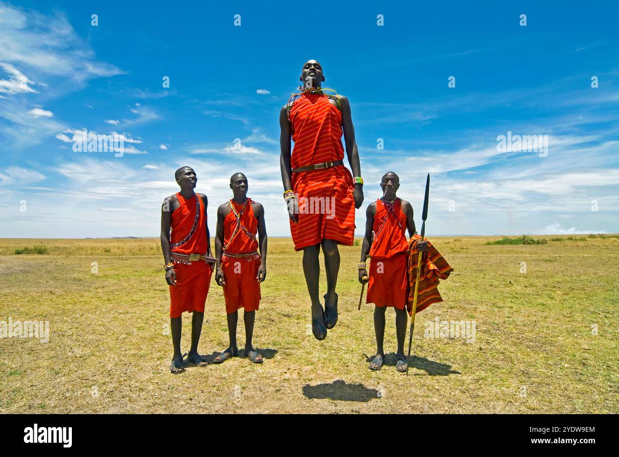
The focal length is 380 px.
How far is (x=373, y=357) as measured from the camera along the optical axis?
22.4 ft

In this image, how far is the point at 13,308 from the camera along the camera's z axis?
11031mm

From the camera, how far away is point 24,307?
11219mm

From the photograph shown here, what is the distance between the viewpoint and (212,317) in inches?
408

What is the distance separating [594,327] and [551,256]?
21712mm

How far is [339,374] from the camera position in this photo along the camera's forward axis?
6160 millimetres

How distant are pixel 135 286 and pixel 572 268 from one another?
828 inches

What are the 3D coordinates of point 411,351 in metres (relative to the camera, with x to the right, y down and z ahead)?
(1.99, 2.39, 7.46)

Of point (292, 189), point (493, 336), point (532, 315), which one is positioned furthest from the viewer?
point (532, 315)

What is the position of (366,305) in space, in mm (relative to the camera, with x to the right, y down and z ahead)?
(1762, 2396, 11875)

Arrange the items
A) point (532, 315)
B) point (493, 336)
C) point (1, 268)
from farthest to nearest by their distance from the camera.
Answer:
point (1, 268), point (532, 315), point (493, 336)

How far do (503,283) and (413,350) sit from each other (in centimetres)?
993

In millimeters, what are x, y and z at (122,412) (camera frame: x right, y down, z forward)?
(-2367, 2325, 4844)

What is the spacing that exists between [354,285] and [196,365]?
389 inches

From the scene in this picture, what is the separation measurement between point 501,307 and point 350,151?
8586 millimetres

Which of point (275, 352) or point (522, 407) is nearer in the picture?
point (522, 407)

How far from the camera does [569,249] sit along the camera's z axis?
1368 inches

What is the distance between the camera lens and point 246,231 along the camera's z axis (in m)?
6.71

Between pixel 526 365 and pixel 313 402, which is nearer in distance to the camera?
pixel 313 402

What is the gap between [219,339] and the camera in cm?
836

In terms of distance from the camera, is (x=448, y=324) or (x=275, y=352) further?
(x=448, y=324)

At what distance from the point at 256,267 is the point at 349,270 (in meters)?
14.5

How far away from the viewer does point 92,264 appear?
23.6 m
